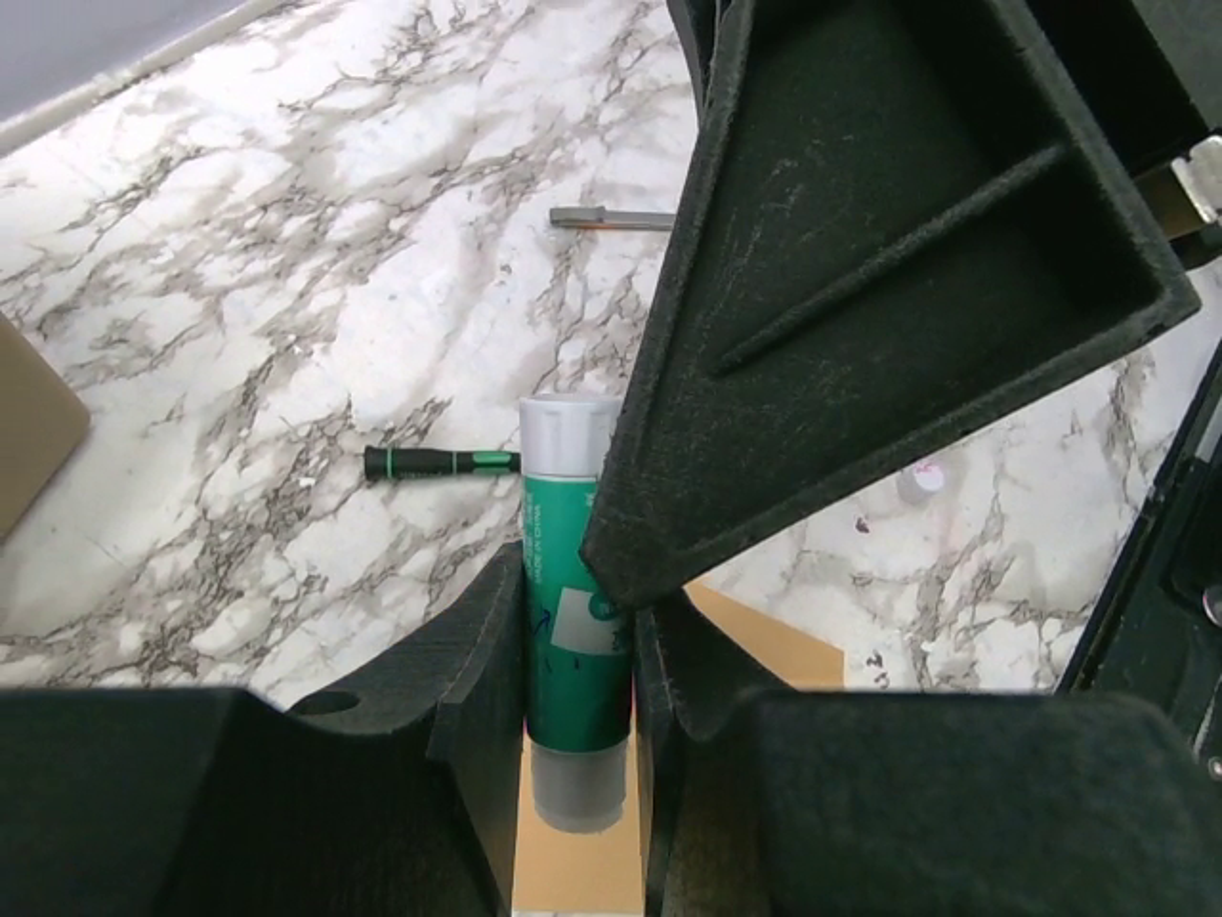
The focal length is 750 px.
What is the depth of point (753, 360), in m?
0.103
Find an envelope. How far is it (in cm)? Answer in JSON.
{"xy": [766, 640], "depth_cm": 40.4}
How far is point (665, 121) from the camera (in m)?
0.565
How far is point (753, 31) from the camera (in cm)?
9.5
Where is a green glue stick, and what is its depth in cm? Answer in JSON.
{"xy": [571, 556], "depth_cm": 12.0}
